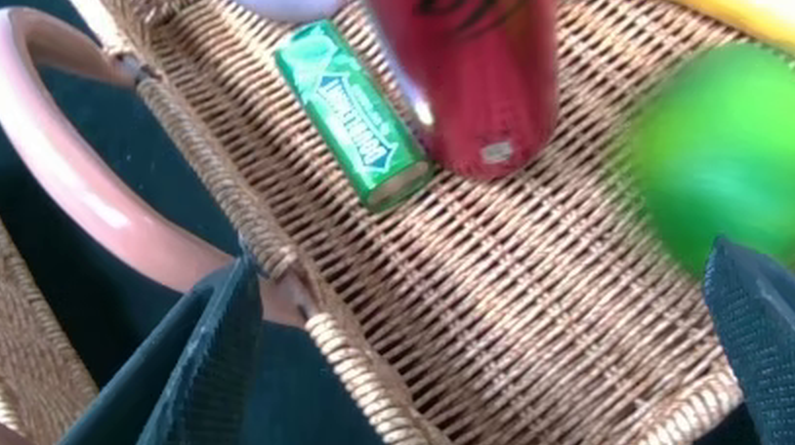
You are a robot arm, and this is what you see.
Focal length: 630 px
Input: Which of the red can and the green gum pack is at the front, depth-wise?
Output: The red can is nearer.
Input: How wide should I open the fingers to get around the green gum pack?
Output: 2.6 centimeters or so.
